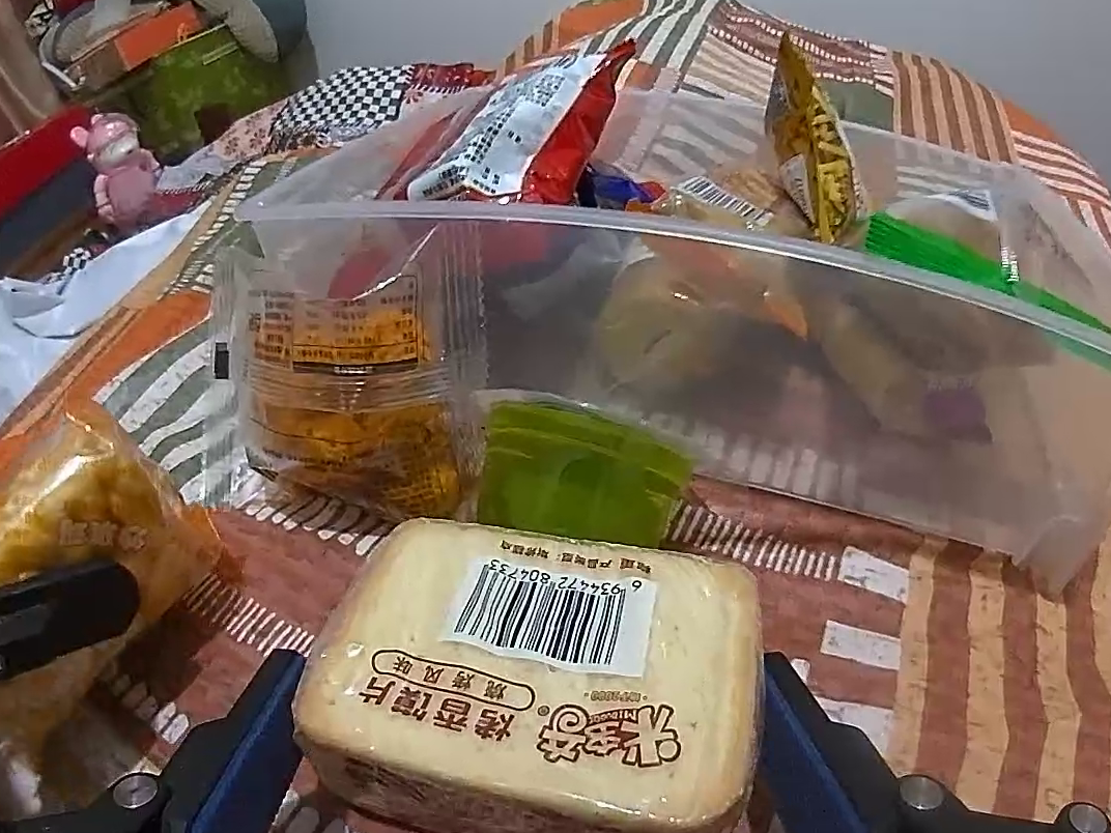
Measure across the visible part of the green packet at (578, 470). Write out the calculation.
Real span ~ 4.8 cm
Opposite edges: (483, 455), (685, 487)
Span in pixels = sqrt((685 - 483)**2 + (487 - 455)**2) = 205 px
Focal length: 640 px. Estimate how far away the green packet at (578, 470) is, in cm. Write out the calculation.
Depth = focal length * real span / span in pixels = 640 * 4.8 / 205 = 15.0 cm
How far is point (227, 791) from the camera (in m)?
0.074
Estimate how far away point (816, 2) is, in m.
0.963
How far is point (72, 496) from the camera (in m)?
0.108
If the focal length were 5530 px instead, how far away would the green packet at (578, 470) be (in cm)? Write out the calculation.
Depth = focal length * real span / span in pixels = 5530 * 4.8 / 205 = 129.5 cm
